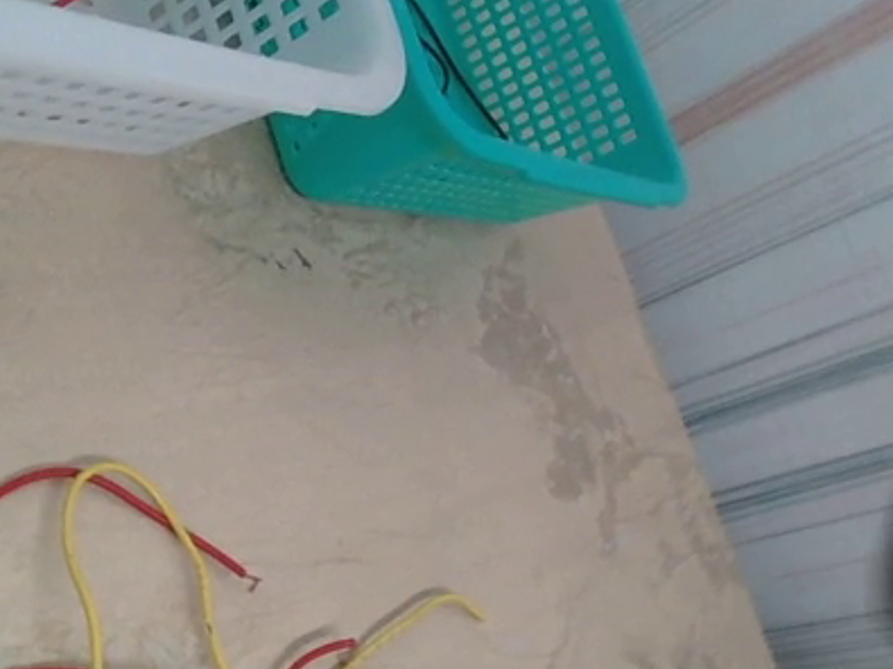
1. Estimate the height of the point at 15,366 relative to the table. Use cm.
0.0
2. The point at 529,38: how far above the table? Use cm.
5.4
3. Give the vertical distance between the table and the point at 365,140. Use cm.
6.0
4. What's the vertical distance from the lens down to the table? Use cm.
25.5
